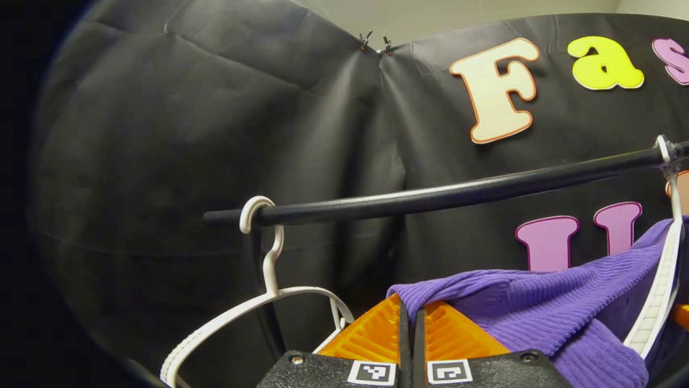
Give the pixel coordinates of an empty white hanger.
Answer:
(252,304)

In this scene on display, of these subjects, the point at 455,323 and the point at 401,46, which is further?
the point at 401,46

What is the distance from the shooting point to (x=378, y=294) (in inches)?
21.56

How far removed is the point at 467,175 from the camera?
1.818 feet

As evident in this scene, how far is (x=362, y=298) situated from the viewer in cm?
50.7

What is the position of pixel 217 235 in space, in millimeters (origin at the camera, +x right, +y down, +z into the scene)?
(-200, 75, 361)

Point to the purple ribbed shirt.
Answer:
[557,297]

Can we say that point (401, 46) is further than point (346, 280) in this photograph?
Yes

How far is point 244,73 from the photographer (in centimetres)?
41.7

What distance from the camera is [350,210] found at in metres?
0.169

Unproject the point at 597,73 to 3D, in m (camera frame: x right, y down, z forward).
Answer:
(0.611, -0.344, 0.333)

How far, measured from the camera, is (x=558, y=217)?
0.419m

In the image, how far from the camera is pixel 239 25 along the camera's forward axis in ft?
1.308

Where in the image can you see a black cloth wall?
(219, 119)

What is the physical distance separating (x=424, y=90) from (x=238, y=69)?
0.515 metres

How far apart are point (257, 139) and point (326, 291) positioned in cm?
30.2

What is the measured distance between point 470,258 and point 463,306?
477 mm

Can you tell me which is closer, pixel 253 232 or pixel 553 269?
pixel 253 232

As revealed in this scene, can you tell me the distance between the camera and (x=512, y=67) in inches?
18.92

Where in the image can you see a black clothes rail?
[460, 190]

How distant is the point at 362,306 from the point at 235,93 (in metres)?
0.528
